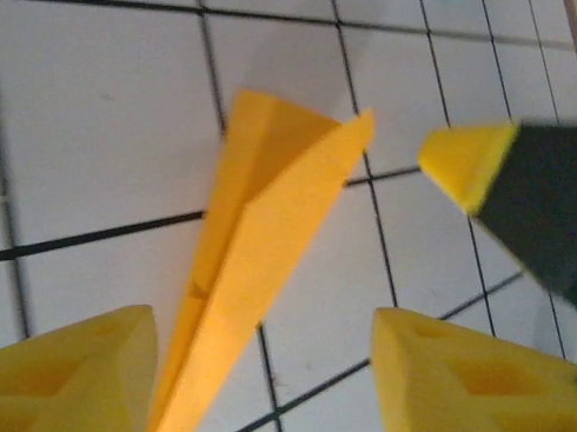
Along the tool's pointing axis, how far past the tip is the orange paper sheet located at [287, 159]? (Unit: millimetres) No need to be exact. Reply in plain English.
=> About 143 millimeters along the axis.
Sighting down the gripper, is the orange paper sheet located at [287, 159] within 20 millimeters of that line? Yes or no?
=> no
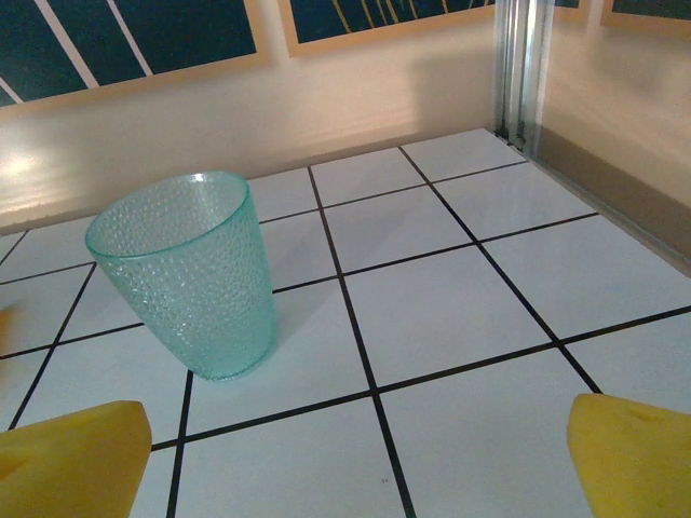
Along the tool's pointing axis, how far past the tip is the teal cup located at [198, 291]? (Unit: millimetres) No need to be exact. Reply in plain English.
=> About 96 millimeters along the axis.
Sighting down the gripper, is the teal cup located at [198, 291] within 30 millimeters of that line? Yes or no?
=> no
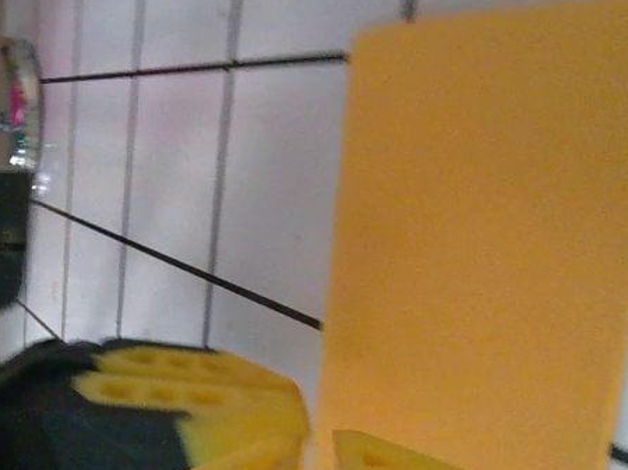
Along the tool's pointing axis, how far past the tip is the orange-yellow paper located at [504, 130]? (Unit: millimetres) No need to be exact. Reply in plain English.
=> About 86 millimeters along the axis.
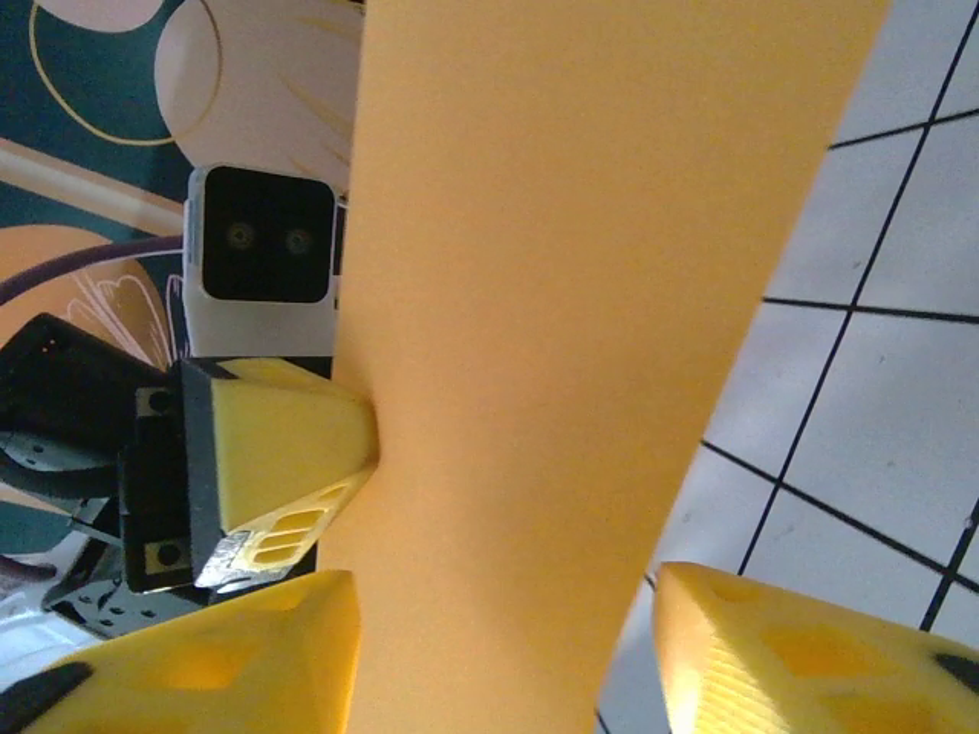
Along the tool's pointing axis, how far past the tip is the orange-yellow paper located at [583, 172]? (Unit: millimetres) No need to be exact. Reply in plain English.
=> About 18 millimeters along the axis.
